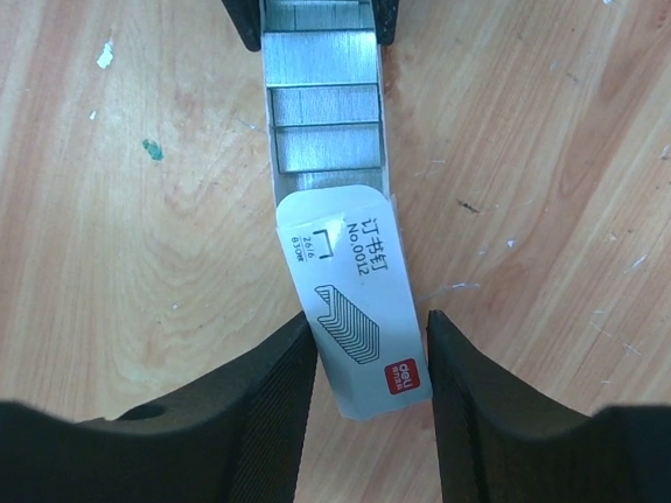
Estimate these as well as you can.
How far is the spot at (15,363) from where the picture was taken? approx. 164 mm
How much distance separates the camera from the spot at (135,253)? approx. 151 mm
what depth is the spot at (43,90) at approx. 139 mm
